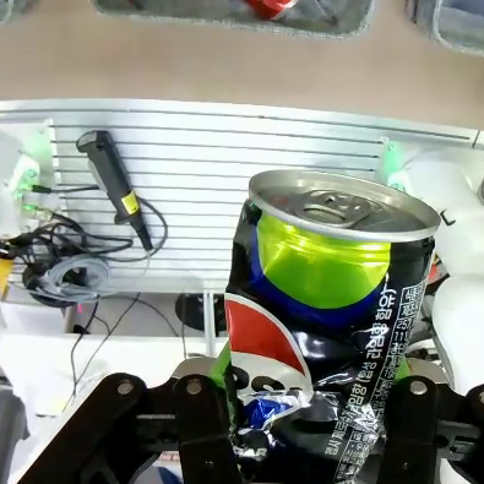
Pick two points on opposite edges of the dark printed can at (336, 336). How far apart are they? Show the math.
True span ≈ 4.9 cm
Edges: (227, 313), (403, 350)
Span in the image = √((403 − 227)² + (350 − 313)²) = 180 px
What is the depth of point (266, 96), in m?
0.553
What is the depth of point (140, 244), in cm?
72.9
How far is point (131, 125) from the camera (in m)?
0.607
